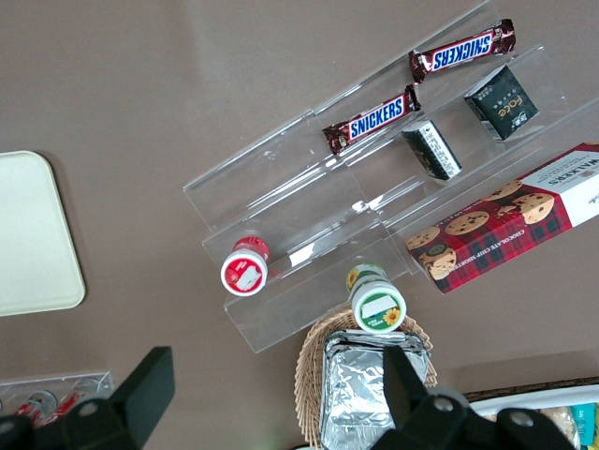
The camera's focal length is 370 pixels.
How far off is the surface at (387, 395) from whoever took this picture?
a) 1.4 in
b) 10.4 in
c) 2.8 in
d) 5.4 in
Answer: d
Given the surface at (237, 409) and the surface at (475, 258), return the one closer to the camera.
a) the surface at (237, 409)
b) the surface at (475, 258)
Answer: b
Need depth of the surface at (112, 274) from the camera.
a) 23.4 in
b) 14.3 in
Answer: a
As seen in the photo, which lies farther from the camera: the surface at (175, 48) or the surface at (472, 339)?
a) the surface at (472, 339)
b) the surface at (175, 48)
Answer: a
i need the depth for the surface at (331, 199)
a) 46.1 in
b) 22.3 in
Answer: b
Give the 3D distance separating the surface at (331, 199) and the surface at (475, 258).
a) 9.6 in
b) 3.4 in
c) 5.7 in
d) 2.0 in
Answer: a
